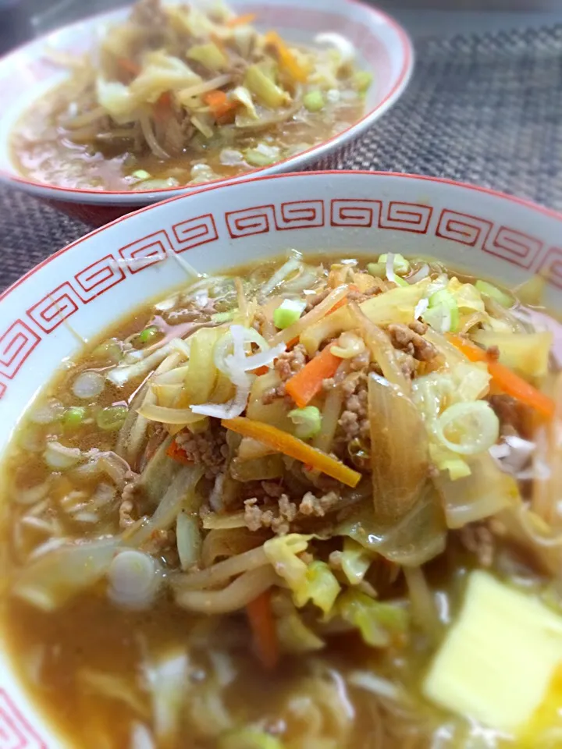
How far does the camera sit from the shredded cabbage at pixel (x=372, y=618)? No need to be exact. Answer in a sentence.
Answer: That's 28 cm.
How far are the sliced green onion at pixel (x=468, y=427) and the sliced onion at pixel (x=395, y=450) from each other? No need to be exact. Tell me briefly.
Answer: Estimated: 2 cm.
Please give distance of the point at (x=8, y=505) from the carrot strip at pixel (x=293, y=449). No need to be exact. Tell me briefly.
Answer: 10 cm or so.
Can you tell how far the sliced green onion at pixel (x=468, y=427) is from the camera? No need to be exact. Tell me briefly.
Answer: Maybe 28 cm.
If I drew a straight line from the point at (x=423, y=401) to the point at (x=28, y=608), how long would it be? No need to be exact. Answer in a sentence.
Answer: The distance is about 13 cm.
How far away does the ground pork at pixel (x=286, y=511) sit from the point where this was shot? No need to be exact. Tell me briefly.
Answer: 28 cm from the camera.
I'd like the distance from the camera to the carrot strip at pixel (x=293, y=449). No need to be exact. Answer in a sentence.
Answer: The carrot strip at pixel (x=293, y=449) sits about 28 cm away.
